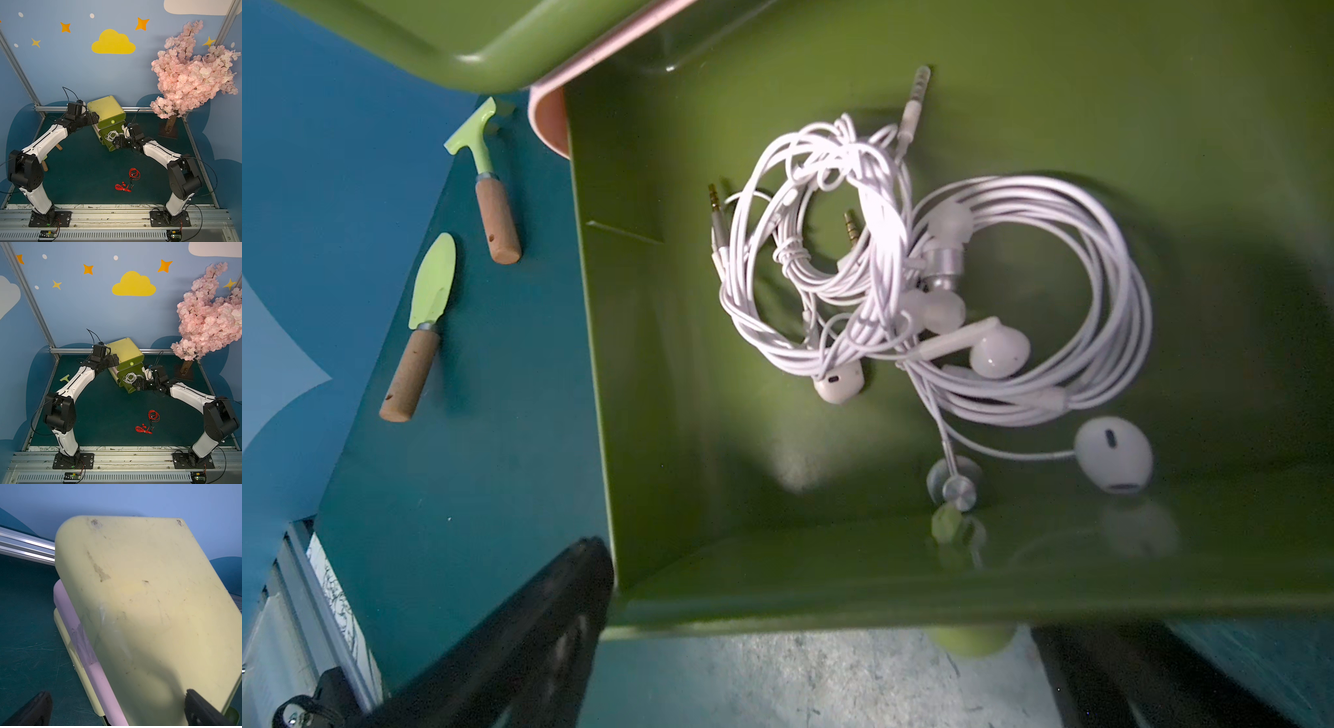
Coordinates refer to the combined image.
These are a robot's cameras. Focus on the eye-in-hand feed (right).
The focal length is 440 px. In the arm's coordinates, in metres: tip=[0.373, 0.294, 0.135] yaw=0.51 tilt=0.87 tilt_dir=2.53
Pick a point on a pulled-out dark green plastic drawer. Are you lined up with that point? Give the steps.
Pulled-out dark green plastic drawer: pixel (651, 357)
Going straight down, the gripper lands at: (929, 522)
Error right in the image ≈ -0.071 m
Error up in the image ≈ 0.055 m
Image right, in the arm's axes = (cos(yaw), sin(yaw)) = (cos(0.51), sin(0.51)) = (0.873, 0.488)
Image up, in the arm's axes = (-sin(yaw), cos(yaw)) = (-0.488, 0.873)
Move = error right × image right + error up × image up = -0.071 × (0.873, 0.488) + 0.055 × (-0.488, 0.873) = (-0.089, 0.013) m
Target = tip + move = (0.373, 0.294) + (-0.089, 0.013) = (0.284, 0.307) m
Length of the move = √((-0.089)² + 0.013²) = 0.090 m
Lined up (within 0.02 m)? 0.090 ≥ 0.02, so no
